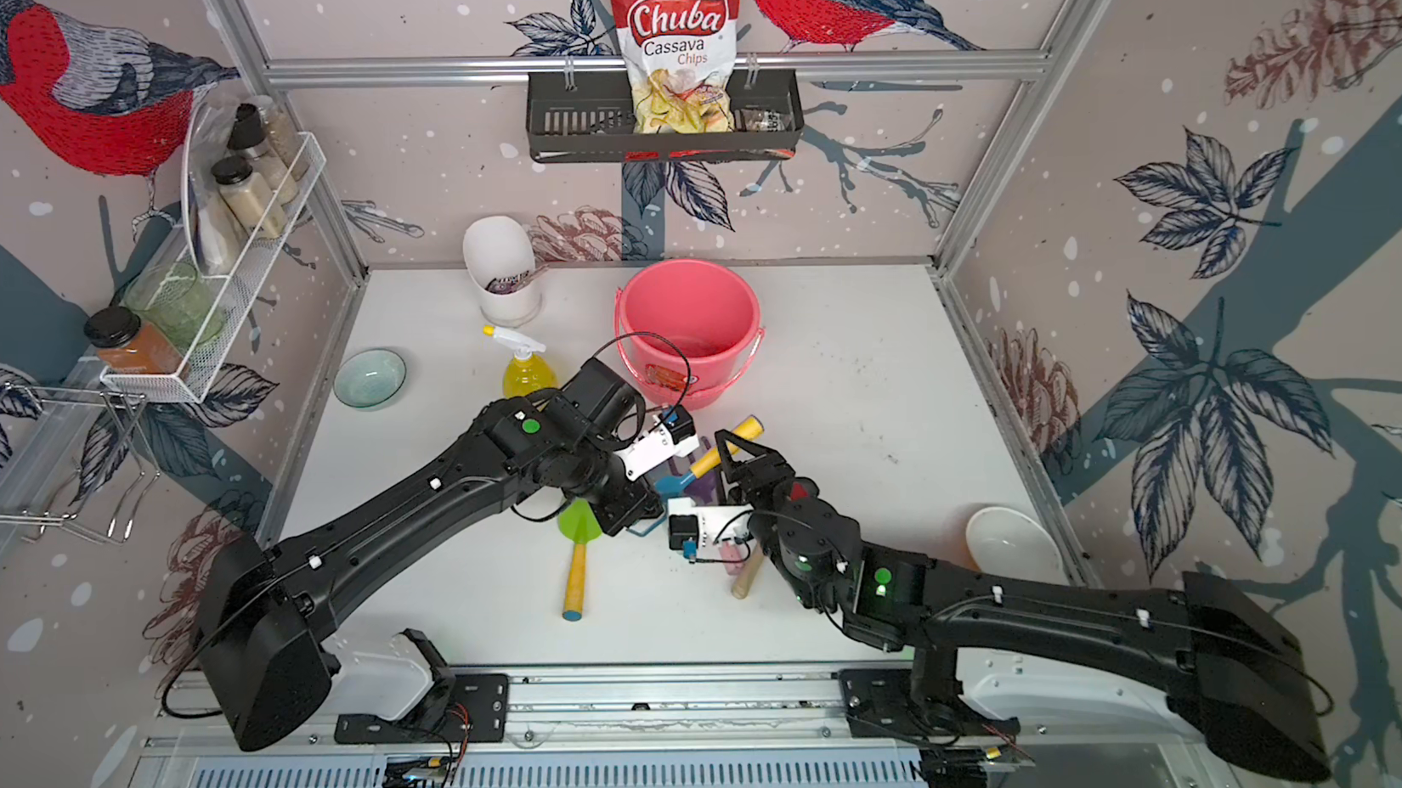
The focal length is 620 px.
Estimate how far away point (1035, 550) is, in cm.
83.6
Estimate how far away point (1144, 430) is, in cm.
81.6
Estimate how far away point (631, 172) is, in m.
1.148
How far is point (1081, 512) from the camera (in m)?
0.927
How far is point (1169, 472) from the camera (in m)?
0.776
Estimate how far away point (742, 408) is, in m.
1.017
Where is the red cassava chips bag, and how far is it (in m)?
(679, 44), 0.835 m
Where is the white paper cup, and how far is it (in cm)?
(496, 247), 108.1 cm
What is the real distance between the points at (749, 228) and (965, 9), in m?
0.496
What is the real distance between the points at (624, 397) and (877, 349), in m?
0.674
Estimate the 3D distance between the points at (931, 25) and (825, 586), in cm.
83.1
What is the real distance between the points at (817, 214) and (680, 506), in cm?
75.6
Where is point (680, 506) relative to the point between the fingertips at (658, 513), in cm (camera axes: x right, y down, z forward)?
2.0, -2.8, -6.3
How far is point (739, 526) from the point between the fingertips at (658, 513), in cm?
10.2
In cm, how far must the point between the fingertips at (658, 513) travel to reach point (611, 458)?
13.2
